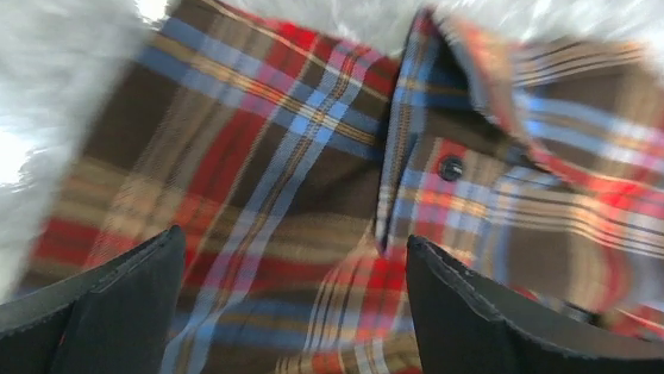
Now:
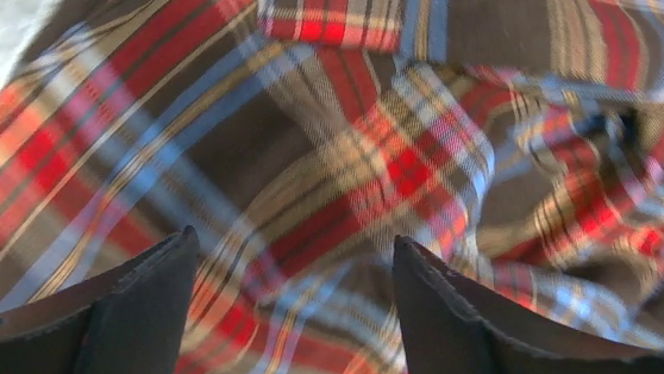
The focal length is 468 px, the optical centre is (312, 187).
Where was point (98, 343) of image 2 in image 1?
on the gripper
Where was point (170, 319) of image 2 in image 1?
on the gripper
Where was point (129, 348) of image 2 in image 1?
on the gripper
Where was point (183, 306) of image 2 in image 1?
on the gripper
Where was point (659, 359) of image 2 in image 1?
on the gripper
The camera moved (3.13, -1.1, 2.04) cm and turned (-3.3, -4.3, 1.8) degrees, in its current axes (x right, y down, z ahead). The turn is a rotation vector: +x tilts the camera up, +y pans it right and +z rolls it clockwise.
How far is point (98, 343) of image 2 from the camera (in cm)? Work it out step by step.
Same point in image 1: it moves with the camera, so can't triangulate
Depth by eye ≈ 8.2 cm
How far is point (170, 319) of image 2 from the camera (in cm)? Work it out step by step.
Same point in image 1: it moves with the camera, so can't triangulate
Depth by eye ≈ 12.3 cm
